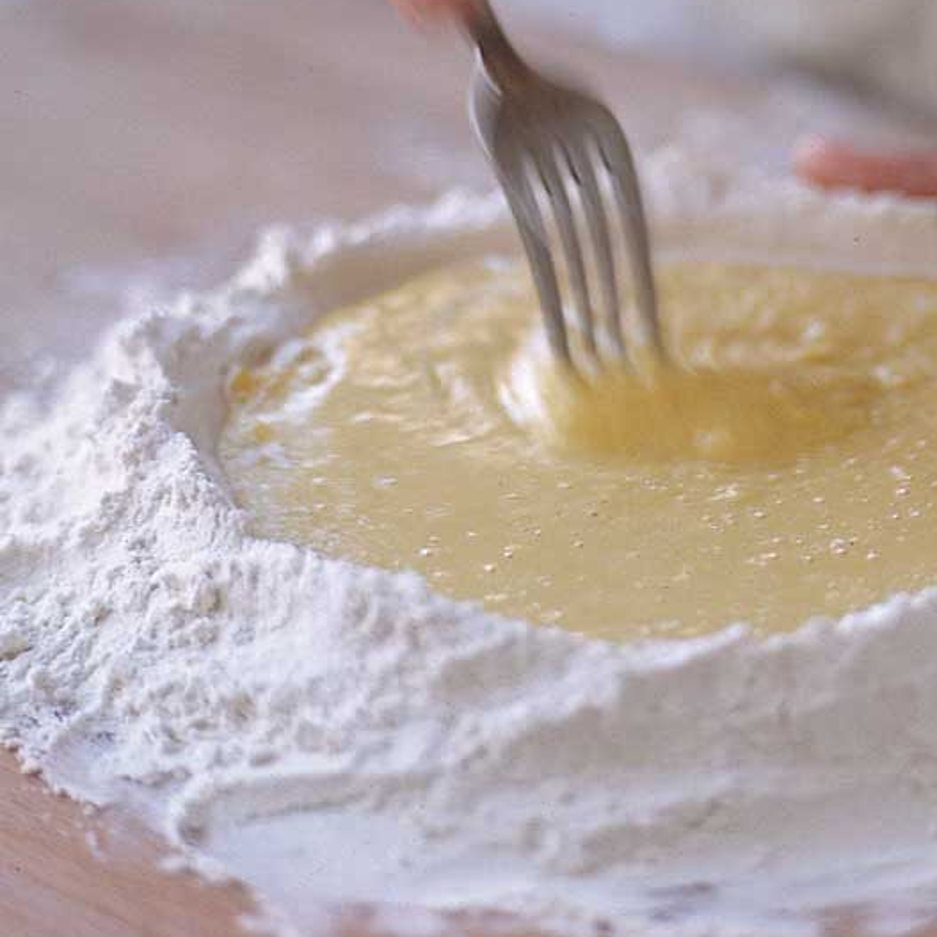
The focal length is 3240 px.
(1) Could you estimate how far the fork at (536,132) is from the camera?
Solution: Approx. 27.3 inches.
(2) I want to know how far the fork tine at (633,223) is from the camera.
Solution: Approx. 27.3 inches.
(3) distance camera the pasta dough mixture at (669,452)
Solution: Approx. 26.2 inches.
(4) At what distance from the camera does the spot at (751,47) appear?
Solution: Approx. 35.6 inches.
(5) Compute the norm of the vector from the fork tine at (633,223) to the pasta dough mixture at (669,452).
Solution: Approx. 2.2 inches.
